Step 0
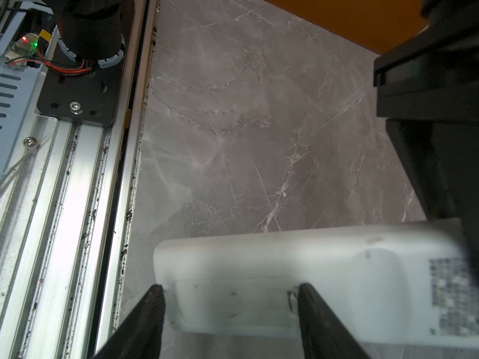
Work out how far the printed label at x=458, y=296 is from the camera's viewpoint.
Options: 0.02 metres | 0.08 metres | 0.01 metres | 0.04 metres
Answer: 0.08 metres
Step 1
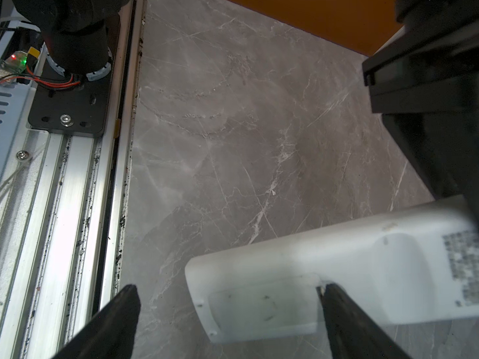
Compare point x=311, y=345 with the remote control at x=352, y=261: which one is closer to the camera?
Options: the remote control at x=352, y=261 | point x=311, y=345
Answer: the remote control at x=352, y=261
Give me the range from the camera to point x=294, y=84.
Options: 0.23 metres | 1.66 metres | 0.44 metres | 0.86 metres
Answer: 0.44 metres
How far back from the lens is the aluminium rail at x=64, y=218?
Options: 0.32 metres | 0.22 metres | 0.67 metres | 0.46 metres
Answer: 0.22 metres
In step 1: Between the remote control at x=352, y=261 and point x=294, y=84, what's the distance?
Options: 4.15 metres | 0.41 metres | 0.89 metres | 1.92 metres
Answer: 0.41 metres
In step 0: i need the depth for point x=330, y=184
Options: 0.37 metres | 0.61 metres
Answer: 0.37 metres
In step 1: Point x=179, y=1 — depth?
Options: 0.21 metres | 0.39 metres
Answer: 0.39 metres
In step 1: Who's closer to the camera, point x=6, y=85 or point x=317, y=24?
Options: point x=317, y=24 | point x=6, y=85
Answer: point x=6, y=85
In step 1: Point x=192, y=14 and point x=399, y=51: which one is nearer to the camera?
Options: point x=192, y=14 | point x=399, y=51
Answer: point x=399, y=51
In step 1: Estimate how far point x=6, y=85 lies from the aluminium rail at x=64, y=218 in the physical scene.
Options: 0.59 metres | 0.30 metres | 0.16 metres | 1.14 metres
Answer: 0.16 metres
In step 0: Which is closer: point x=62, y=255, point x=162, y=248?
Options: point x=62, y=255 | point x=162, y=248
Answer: point x=162, y=248
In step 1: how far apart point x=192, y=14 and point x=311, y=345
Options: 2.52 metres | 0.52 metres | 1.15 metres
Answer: 0.52 metres
